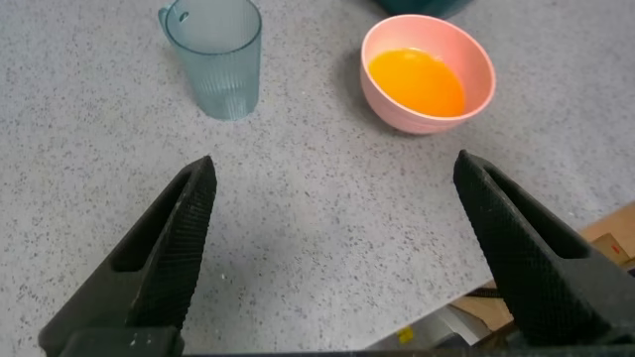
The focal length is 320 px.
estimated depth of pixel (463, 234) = 13 inches
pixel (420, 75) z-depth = 16 inches
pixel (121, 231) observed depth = 12 inches
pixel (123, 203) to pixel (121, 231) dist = 1 inch
